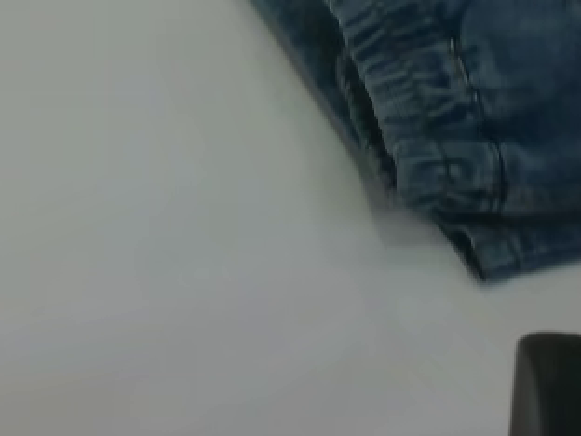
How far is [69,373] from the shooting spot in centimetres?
44.4

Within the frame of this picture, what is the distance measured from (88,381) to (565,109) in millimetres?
221

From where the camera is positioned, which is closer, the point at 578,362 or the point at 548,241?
the point at 578,362

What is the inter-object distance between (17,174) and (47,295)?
0.06 meters

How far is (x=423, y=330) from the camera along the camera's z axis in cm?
46.0

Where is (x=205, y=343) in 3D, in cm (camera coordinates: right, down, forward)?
(-3.3, 5.0, 45.2)

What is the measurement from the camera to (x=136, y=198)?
0.49 meters

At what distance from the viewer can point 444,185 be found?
459 mm

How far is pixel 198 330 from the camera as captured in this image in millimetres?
455

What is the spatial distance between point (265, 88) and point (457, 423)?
0.18 metres

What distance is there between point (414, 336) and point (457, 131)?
0.280 ft

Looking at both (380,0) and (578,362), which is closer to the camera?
(578,362)

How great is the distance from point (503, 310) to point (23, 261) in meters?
0.20

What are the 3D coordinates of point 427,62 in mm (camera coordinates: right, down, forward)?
(58, -67, 484)

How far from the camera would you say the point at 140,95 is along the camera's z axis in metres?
0.51

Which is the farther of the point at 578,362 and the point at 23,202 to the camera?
the point at 23,202

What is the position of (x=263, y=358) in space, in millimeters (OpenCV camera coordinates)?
(-11, 55, 450)

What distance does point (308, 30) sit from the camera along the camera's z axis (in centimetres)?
52.5

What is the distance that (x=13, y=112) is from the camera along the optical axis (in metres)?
0.51

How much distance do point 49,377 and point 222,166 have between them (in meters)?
0.12

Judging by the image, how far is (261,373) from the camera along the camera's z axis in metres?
0.45
